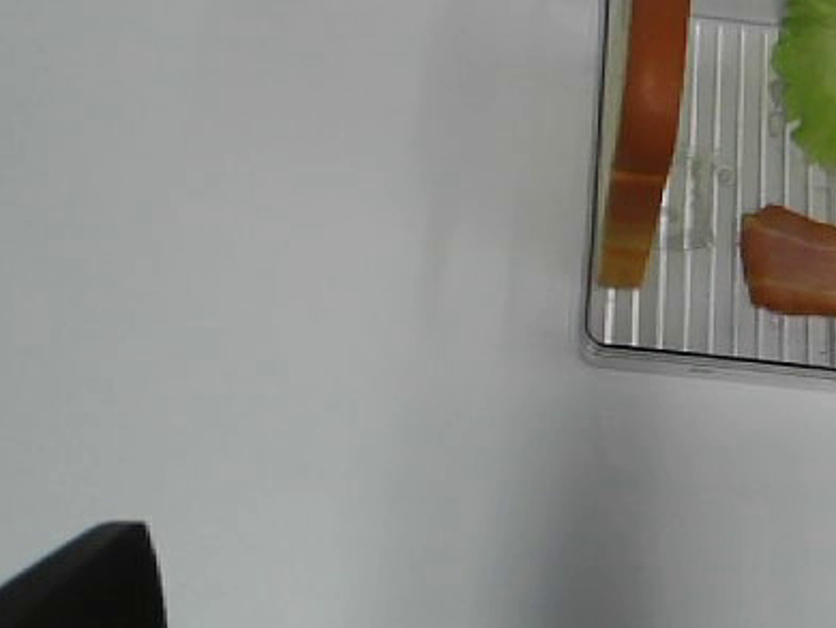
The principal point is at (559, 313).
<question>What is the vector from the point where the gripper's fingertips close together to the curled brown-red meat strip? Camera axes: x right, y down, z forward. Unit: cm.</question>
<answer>(11.0, -5.3, 34.4)</answer>
